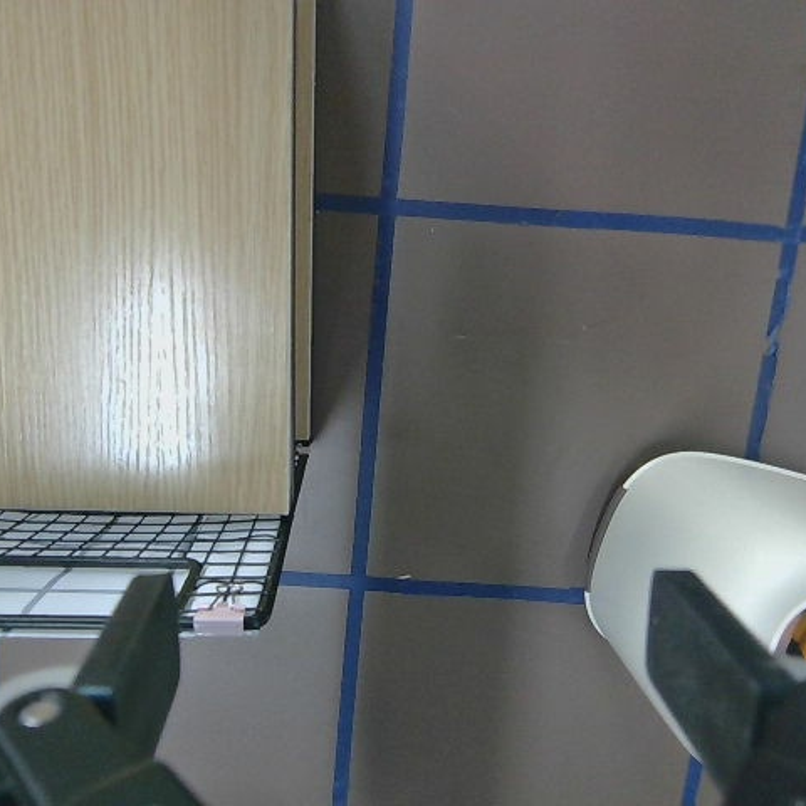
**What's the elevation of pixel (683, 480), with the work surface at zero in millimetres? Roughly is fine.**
Its height is 25 mm.

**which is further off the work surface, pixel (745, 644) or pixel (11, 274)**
It's pixel (745, 644).

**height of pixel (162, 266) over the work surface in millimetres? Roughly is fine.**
Its height is 81 mm.

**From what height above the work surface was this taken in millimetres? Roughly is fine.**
The camera is at 479 mm.

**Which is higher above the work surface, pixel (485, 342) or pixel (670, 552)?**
Pixel (670, 552) is higher.

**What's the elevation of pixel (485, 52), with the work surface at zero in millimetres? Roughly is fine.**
Its height is 0 mm.

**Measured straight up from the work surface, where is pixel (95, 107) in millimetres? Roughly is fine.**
Its height is 82 mm.

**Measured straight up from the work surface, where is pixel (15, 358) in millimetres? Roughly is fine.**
Its height is 82 mm.

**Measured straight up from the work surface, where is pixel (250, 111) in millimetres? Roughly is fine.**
It's 72 mm up.

